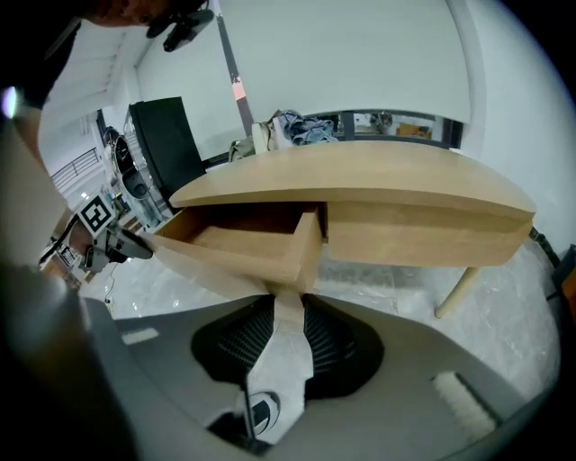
Work out how far the spot at x=310, y=194 is from the spot at x=350, y=225. I need it in cm. Return JSON.
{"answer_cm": 6.5}

Work out how far the spot at x=216, y=121 is from the spot at x=392, y=252. I need it in cm. Return JSON.
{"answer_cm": 158.2}

Work out how far the spot at x=345, y=180 is from the spot at x=405, y=187. I need it in cm. Return JSON.
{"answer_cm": 6.3}

What's the camera depth reading for the spot at x=216, y=121 (cm)? Return JSON.
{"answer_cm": 99.5}

